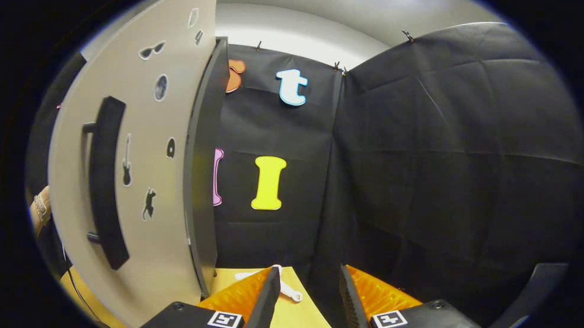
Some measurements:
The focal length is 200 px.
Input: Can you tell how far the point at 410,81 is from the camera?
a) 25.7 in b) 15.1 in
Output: a
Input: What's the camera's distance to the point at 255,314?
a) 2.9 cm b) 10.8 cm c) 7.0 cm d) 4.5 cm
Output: c
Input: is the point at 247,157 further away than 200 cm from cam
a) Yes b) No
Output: b
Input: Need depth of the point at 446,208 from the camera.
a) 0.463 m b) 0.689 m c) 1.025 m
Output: a
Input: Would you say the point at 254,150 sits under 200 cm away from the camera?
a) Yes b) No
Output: a
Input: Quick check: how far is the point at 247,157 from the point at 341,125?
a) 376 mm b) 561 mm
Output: b
